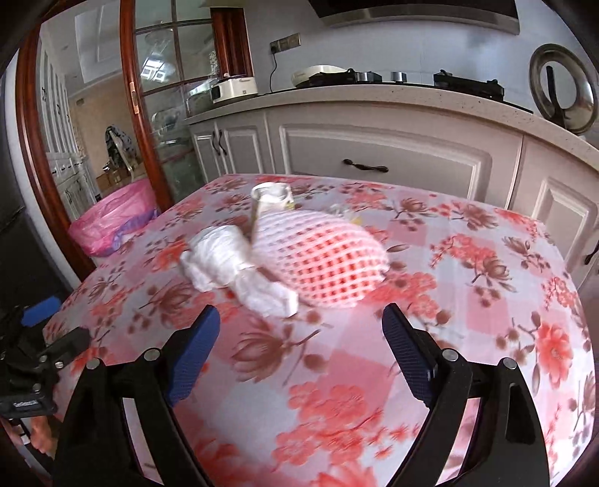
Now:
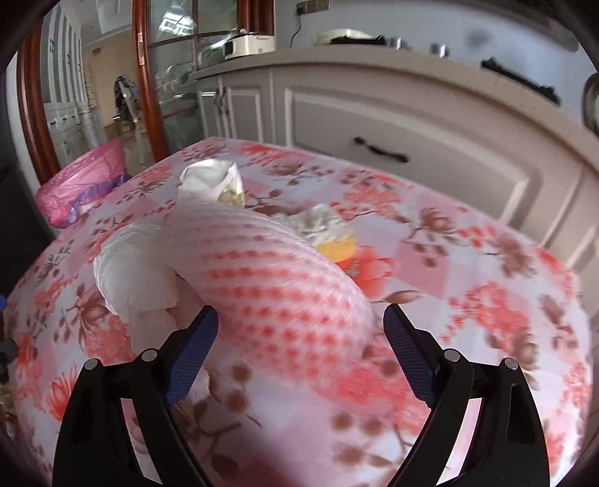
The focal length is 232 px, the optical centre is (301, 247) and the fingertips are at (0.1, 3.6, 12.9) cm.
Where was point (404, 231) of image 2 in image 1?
[391, 214]
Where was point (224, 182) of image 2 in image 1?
[286, 196]
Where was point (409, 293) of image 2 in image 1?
[401, 246]
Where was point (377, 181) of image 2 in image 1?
[367, 188]
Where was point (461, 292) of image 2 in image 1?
[437, 241]
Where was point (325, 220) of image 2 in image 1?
[341, 211]
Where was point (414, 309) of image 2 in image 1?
[406, 253]
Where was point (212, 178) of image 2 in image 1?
[277, 194]
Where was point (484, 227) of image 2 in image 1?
[450, 203]
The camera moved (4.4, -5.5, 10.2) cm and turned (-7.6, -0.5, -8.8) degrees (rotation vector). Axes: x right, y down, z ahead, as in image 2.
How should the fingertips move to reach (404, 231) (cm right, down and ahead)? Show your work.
Same point in image 1: (391, 214)
Lens distortion: small
Corrected for the turn = (391, 214) rotated by (7.6, 0.5, 8.8) degrees = (402, 197)
Disparity in y = 197 - 231 = -34 px
Pixels from centre = 197 - 247 = -50 px
Depth = (focal length × move down - pixels from centre × move ahead) / disparity = (232 × (-5.5) - (-50) × 10.2) / (-34) = (-1276 - (-510)) / (-34) = -766 / (-34) = 22.5 cm
Right of the camera ≈ 10.8 cm
Down from the camera ≈ -1.7 cm
Offset = (right, down, depth) - fingertips = (10.8, -1.7, 22.5) - (0.1, 3.6, 12.9) = (10.7, -5.3, 9.6) cm
Would the fingertips close on that exact spot? no
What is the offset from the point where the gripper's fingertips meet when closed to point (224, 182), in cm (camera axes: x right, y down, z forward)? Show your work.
Same point in image 1: (286, 196)
Lens distortion: small
Corrected for the turn = (286, 196) rotated by (7.6, 0.5, 8.8) degrees = (298, 161)
Disparity in x = 298 - 224 = 74 px
Pixels from centre = 298 - 301 = -3 px
Depth = (focal length × move right - pixels from centre × move ahead) / disparity = (232 × 4.4 - (-3) × 10.2) / 74 = (1020.8 - (-30.6)) / 74 = 1051.4 / 74 = 14.2 cm
Right of the camera ≈ -5.0 cm
Down from the camera ≈ -4.2 cm
Offset = (right, down, depth) - fingertips = (-5.0, -4.2, 14.2) - (0.1, 3.6, 12.9) = (-5.1, -7.8, 1.3) cm
Would the fingertips close on that exact spot? no
